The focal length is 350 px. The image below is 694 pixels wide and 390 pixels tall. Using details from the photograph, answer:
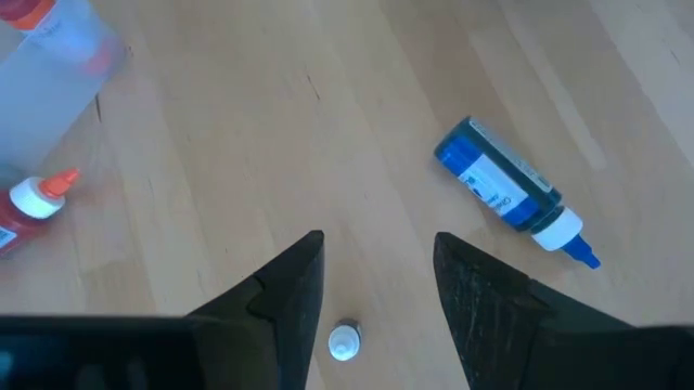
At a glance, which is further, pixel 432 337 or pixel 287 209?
pixel 287 209

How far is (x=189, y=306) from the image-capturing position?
24.5 cm

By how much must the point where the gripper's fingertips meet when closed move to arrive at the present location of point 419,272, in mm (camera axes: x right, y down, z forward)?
(39, 33, 127)

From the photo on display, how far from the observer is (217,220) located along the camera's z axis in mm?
255

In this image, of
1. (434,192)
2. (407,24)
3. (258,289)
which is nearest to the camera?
(258,289)

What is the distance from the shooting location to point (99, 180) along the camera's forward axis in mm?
269

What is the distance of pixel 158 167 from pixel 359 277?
0.171 m

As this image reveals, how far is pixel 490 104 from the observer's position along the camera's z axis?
25.4 cm

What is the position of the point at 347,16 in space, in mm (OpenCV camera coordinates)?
(2, -141, 277)

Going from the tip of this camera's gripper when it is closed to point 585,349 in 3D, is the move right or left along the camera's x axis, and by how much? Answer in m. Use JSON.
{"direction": "right", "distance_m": 0.022}

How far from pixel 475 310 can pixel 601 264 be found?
204 mm

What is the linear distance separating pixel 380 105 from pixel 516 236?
132mm

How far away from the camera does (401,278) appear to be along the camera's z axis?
0.776ft

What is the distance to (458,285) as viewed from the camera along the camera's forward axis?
8.7 centimetres

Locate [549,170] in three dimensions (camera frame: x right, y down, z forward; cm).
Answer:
(14.0, -1.7, 24.2)

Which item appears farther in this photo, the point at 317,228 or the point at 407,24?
the point at 407,24

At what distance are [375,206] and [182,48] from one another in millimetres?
202

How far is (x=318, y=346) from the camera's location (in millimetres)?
233

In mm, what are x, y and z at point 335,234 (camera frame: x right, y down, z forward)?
(-7, 27, 246)

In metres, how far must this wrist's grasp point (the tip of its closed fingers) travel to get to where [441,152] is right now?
0.135

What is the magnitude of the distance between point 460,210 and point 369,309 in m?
0.091

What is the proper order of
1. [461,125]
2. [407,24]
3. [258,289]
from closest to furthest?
[258,289], [461,125], [407,24]

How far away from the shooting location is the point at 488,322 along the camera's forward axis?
0.073m

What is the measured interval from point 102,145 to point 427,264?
0.860 ft

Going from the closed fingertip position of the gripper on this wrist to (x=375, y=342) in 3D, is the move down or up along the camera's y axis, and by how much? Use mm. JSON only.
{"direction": "down", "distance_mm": 78}

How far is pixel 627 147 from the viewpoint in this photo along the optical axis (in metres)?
0.240
